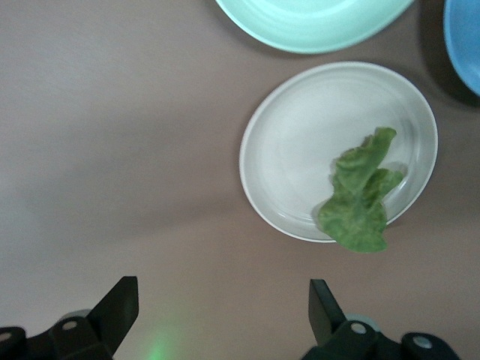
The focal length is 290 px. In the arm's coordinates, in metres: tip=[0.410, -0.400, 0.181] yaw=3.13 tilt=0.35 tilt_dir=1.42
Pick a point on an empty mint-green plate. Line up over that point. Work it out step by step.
Empty mint-green plate: at (316, 22)
Going straight down, the gripper lands at: (239, 177)
Error right in the image: about 0.069 m
Error up in the image: about 0.145 m
Image right, in the arm's axes = (cos(yaw), sin(yaw)) = (cos(3.13), sin(3.13)) = (-1.000, 0.012)
Image up, in the arm's axes = (-sin(yaw), cos(yaw)) = (-0.012, -1.000)
Move = error right * image right + error up * image up = 0.069 * (-1.000, 0.012) + 0.145 * (-0.012, -1.000) = (-0.071, -0.144) m
Target = tip + move = (0.410, -0.400) + (-0.071, -0.144) = (0.339, -0.544) m
Length of the move = sqrt((-0.071)^2 + (-0.144)^2) = 0.161 m
Already lined up (within 0.02 m)? 0.161 >= 0.02, so no
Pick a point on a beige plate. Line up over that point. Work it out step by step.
Beige plate: at (292, 149)
Going straight down, the gripper lands at: (239, 177)
Error right in the image: about 0.057 m
Error up in the image: about 0.024 m
Image right, in the arm's axes = (cos(yaw), sin(yaw)) = (cos(3.13), sin(3.13)) = (-1.000, 0.012)
Image up, in the arm's axes = (-sin(yaw), cos(yaw)) = (-0.012, -1.000)
Move = error right * image right + error up * image up = 0.057 * (-1.000, 0.012) + 0.024 * (-0.012, -1.000) = (-0.057, -0.023) m
Target = tip + move = (0.410, -0.400) + (-0.057, -0.023) = (0.353, -0.423) m
Length of the move = sqrt((-0.057)^2 + (-0.023)^2) = 0.061 m
Already lined up (within 0.02 m)? 0.061 >= 0.02, so no
